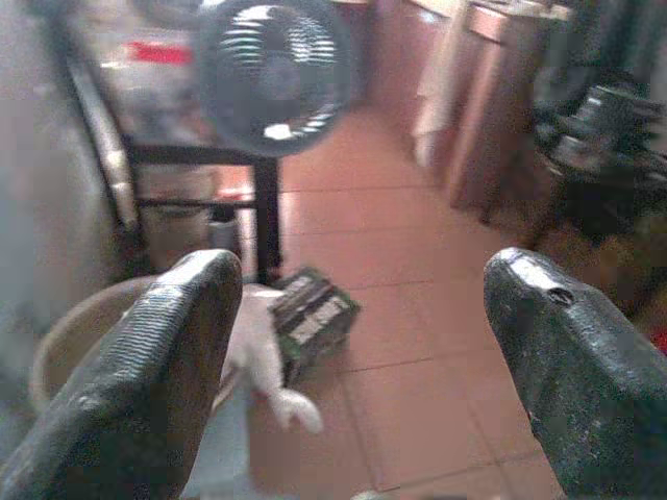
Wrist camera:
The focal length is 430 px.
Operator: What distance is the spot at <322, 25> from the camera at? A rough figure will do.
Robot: 0.61 meters
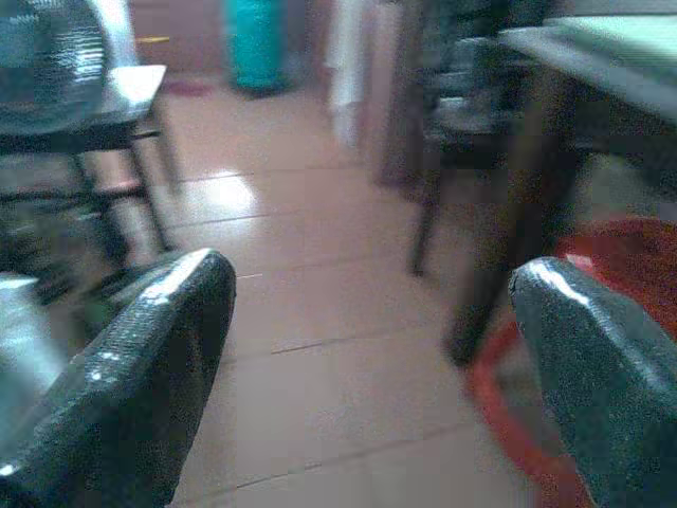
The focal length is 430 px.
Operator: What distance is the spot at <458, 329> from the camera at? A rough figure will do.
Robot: 0.93 meters
